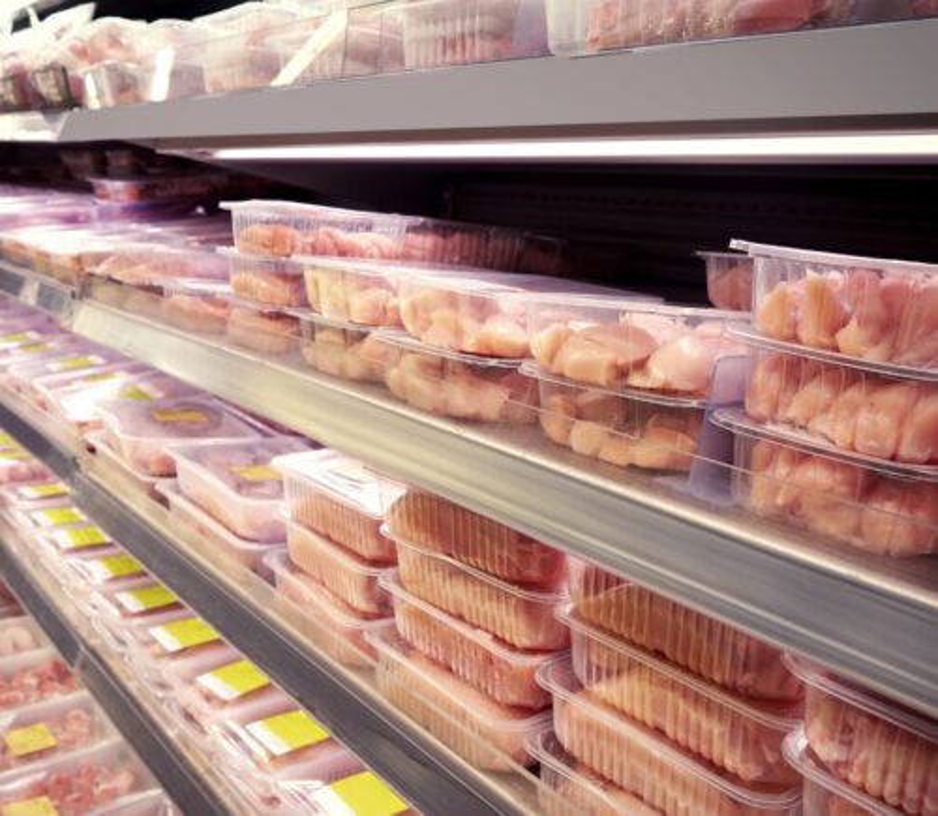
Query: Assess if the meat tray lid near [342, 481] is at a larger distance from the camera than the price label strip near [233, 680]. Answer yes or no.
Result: No
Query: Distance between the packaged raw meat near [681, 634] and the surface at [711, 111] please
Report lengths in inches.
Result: Roughly 13.9 in in a straight line.
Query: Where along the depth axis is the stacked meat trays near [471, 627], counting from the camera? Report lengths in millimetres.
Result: That's 1182 mm.
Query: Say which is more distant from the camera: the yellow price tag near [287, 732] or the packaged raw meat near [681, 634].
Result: Probably the yellow price tag.
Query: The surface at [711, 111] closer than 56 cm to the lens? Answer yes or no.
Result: No
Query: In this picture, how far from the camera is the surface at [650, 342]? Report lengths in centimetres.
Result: I'd say 102.0 cm.
